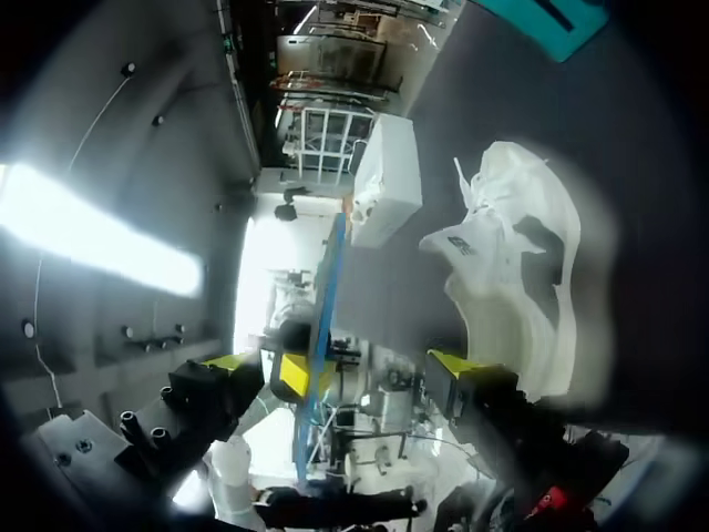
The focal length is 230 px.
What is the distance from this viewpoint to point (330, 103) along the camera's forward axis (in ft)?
9.814

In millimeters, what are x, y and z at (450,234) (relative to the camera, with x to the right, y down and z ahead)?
(77, -25, 160)

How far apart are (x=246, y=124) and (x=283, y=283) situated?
3703mm

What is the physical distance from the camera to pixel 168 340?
99.94 inches

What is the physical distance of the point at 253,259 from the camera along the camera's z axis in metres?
4.815

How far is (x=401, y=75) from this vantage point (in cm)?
268.3

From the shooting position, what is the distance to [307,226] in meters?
5.172

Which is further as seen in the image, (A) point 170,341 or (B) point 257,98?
(B) point 257,98

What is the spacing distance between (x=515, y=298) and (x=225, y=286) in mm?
5015

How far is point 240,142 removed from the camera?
3.892 metres

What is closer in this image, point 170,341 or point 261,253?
point 170,341

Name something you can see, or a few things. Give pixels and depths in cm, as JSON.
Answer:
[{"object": "shoe", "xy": [512, 278], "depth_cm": 14.7}]

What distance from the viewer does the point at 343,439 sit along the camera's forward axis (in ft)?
5.520

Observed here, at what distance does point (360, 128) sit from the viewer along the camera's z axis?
3.799 meters

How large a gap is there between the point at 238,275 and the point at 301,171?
2.627 metres

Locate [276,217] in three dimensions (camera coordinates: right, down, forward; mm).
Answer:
(-1568, -1143, 5007)

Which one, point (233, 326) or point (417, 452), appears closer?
point (417, 452)

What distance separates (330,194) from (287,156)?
1.480 meters
